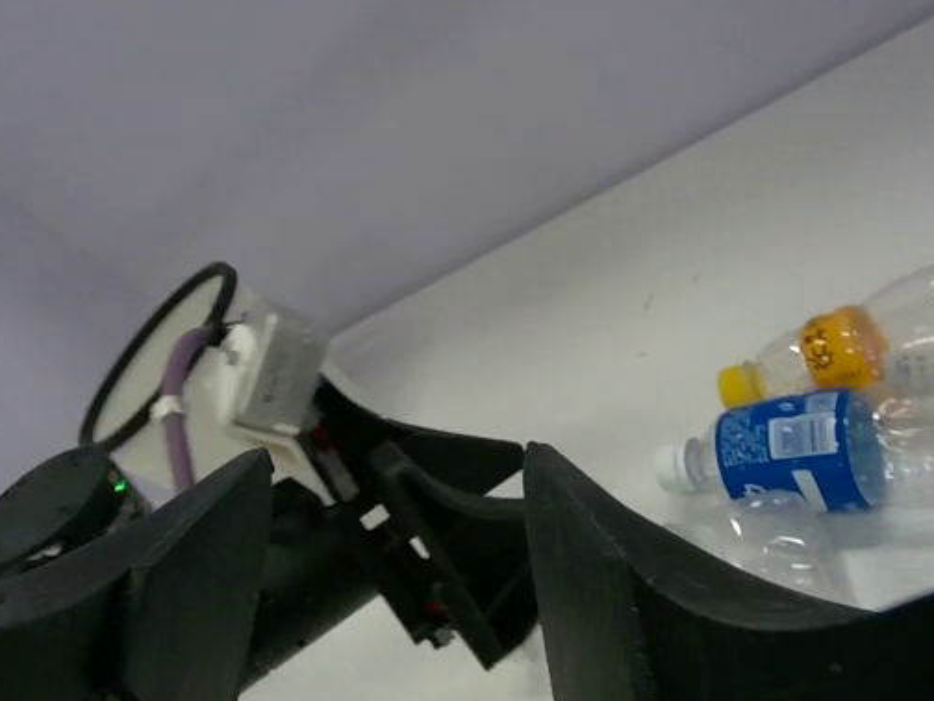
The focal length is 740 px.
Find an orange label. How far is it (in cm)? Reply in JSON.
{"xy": [845, 345], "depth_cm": 38.7}
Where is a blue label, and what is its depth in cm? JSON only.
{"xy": [792, 444], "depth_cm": 36.8}
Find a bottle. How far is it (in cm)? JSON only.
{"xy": [931, 332], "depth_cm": 36.2}
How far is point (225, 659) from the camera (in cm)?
11.4
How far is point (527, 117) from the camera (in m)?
0.70
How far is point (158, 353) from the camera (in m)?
0.69
